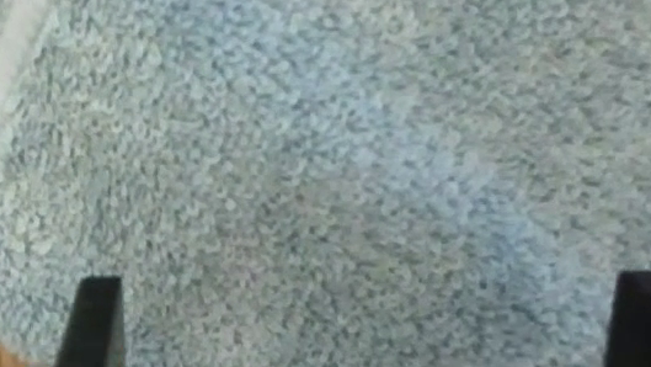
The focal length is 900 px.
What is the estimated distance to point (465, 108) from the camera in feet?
0.64

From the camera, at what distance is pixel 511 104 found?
7.68 inches

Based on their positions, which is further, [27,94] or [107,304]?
[27,94]

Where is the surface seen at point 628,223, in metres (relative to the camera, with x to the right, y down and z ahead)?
(0.063, 0.008, 0.197)

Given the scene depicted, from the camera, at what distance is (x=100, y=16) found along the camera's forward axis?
18.3cm

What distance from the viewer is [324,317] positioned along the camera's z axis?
198mm

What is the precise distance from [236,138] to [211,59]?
0.02 meters

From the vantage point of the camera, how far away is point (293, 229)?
194mm

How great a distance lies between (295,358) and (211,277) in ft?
0.09

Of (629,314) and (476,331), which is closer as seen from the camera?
(629,314)

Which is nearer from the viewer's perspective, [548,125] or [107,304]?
[107,304]

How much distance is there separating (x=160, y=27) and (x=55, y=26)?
2.2cm

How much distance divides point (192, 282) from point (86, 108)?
0.144 feet

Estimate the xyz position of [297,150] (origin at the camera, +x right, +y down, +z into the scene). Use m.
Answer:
(-0.006, -0.007, 0.192)

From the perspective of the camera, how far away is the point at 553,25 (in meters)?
0.19

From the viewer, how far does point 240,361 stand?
19.9 centimetres

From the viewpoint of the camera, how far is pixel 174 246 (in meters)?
0.19

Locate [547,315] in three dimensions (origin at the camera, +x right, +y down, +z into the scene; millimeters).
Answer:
(47, 28, 198)

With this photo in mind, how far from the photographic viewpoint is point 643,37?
0.19 meters

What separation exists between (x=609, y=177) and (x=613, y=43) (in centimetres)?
2.8

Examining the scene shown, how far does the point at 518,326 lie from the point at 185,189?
77 millimetres
